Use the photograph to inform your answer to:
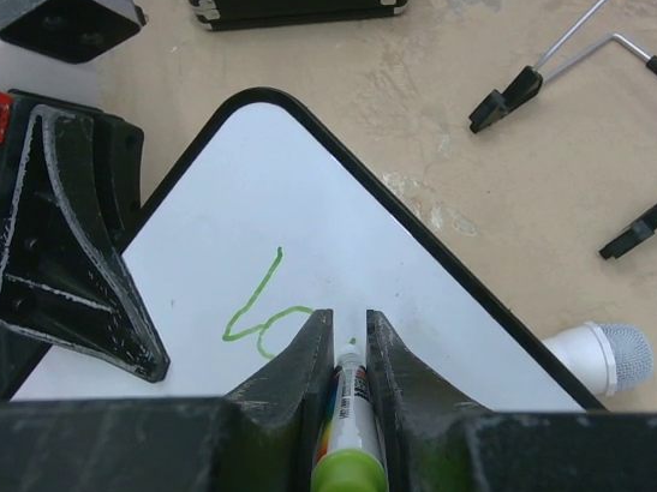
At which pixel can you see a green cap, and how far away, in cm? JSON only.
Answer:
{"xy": [348, 455], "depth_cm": 7.6}

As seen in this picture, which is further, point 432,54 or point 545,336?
point 432,54

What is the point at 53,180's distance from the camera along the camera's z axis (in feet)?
0.65

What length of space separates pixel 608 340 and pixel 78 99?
32.8 cm

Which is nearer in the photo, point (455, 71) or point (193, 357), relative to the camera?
point (193, 357)

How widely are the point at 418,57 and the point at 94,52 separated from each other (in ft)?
1.00

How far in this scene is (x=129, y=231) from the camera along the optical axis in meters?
0.21

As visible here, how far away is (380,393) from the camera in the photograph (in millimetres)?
89

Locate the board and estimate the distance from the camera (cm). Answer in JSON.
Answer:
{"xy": [275, 198], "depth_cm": 19.2}

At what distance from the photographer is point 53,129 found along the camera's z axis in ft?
0.64

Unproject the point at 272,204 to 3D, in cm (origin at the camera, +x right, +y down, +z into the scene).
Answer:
(-2.2, -1.7, 19.3)

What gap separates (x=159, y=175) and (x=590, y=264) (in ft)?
1.20

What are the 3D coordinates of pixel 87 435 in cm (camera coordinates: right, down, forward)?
(-1.7, 1.3, 3.4)

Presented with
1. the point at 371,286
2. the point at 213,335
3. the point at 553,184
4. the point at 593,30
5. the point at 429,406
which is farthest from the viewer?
the point at 593,30

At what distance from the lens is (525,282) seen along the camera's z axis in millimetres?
352

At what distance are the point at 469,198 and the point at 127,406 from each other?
14.75 inches

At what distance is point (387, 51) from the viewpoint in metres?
0.45

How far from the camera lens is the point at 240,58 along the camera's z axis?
0.46m

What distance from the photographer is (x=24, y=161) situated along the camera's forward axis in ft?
0.65
